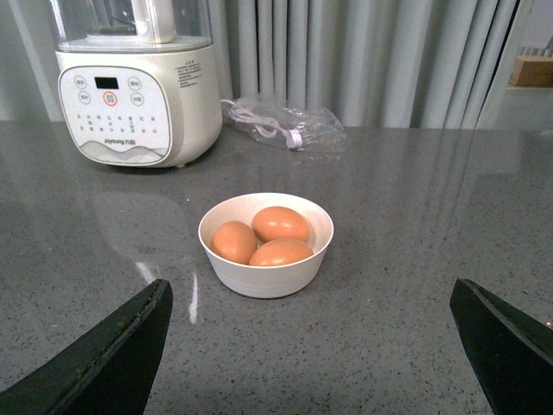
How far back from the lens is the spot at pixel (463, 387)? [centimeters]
The camera is 22.5 cm from the spot at pixel (463, 387).
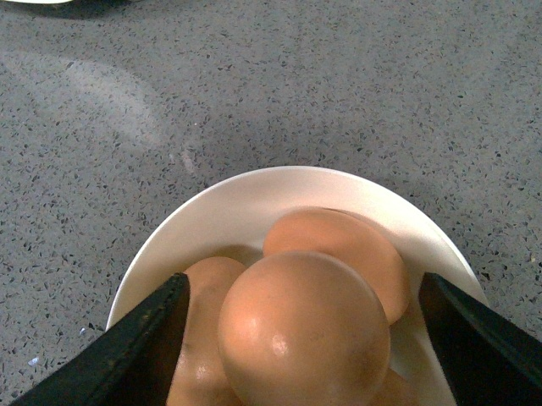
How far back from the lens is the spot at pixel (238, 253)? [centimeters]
The camera is 13.2 cm from the spot at pixel (238, 253).
